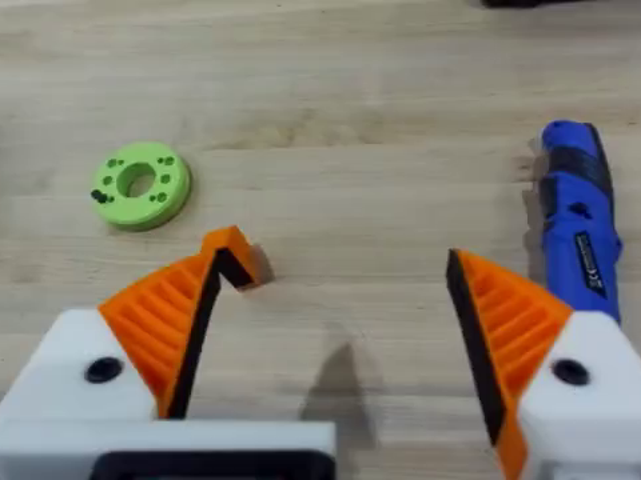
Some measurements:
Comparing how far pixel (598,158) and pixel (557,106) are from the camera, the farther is pixel (557,106).
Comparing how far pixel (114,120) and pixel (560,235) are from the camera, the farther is pixel (114,120).
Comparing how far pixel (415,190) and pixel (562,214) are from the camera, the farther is pixel (415,190).
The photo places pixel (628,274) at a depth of 38.4 centimetres.
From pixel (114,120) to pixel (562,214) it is 44.1 centimetres.
